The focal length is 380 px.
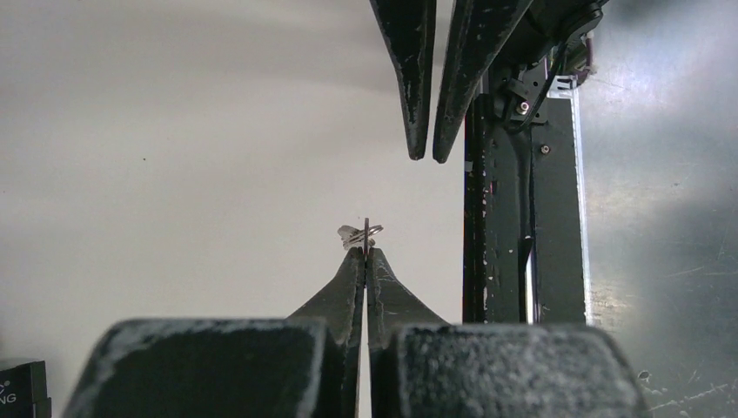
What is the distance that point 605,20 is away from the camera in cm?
49.5

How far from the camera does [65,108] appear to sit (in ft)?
1.191

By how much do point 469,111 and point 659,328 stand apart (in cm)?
33.3

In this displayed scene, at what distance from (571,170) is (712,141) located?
0.219 m

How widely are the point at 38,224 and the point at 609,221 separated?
0.597 meters

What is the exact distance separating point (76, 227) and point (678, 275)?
653 millimetres

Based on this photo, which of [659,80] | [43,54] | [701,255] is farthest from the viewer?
[659,80]

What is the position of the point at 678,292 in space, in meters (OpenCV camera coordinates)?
(0.363, 0.097, 0.438)

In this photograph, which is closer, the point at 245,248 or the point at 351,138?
the point at 245,248

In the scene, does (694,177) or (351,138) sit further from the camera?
(694,177)

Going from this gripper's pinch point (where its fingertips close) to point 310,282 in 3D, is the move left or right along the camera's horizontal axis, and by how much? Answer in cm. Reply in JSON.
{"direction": "left", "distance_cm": 5.9}

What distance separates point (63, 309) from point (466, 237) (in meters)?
0.396

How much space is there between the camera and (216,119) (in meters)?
0.386

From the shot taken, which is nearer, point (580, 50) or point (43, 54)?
point (43, 54)

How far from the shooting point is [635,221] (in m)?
0.446

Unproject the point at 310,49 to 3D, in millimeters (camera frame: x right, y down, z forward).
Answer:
(-69, -180, 418)

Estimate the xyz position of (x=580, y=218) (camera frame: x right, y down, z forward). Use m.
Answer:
(0.244, 0.010, 0.434)

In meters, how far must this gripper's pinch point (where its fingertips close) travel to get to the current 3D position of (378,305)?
0.061

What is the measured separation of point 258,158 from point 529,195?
303 millimetres

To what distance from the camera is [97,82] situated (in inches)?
14.67

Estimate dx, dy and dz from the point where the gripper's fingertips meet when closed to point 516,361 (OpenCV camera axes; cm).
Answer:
(1.5, -0.4, -11.7)

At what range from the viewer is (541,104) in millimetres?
426

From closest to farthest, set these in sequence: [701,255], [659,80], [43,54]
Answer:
[43,54] → [701,255] → [659,80]

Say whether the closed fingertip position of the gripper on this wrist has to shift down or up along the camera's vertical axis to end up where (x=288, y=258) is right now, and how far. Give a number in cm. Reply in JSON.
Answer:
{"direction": "down", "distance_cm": 3.0}

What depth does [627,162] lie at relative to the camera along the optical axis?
0.459 m

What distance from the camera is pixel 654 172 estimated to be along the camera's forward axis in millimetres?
463

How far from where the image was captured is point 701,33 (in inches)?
20.36
